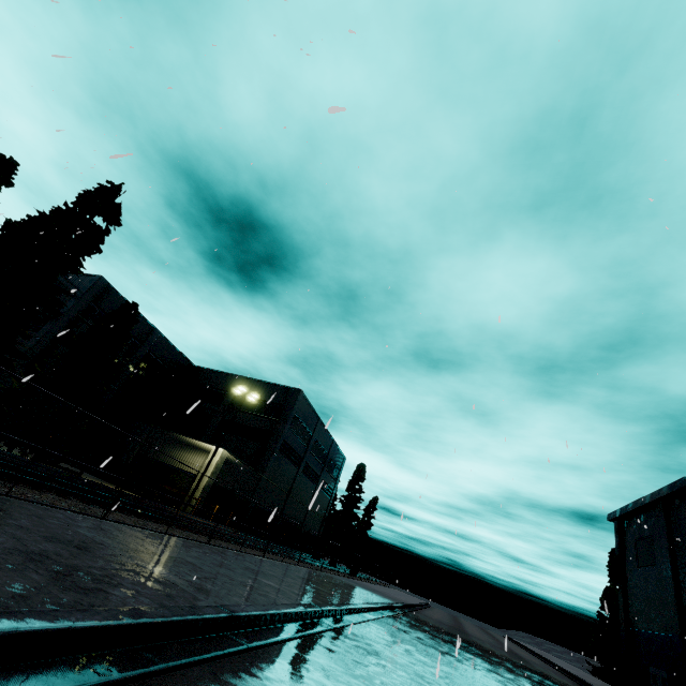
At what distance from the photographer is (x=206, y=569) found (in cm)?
764

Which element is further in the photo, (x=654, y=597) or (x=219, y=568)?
(x=654, y=597)

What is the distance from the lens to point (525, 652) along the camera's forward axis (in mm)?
33719

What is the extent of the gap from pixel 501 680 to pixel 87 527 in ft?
43.2

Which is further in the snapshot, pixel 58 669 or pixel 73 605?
pixel 73 605

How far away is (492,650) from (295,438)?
83.6 ft

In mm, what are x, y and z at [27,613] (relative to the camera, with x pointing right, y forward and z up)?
(-2499, 2715, -2142)

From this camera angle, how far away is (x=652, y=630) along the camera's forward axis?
30.7m

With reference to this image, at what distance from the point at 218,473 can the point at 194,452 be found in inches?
108

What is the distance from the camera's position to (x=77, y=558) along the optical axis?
469 centimetres

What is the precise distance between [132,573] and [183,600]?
94 centimetres

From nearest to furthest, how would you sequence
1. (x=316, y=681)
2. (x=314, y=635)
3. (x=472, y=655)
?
(x=316, y=681)
(x=314, y=635)
(x=472, y=655)

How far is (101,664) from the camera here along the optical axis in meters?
2.91

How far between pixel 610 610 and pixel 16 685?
57.8m

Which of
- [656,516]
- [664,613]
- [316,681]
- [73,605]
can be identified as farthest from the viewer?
[656,516]

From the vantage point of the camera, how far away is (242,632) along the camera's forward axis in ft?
16.9

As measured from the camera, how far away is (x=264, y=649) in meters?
5.10

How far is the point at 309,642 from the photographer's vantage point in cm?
641

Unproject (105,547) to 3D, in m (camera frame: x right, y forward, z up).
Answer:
(-4.13, 5.96, -3.55)

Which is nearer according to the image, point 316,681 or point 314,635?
point 316,681

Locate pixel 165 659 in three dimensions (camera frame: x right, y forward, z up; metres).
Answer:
(-1.77, 3.42, -3.16)

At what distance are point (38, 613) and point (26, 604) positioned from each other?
262mm

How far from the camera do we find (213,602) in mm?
5266
